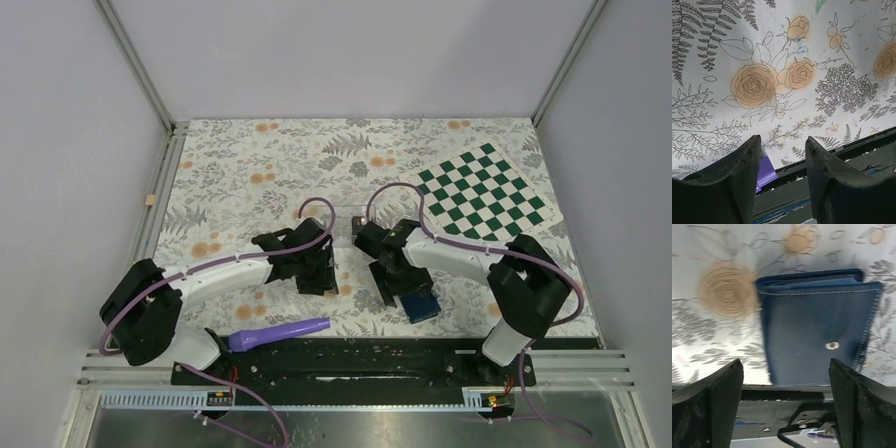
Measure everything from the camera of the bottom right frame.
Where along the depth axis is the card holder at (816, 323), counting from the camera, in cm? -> roughly 13.8 cm
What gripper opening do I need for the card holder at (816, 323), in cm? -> roughly 7.7 cm
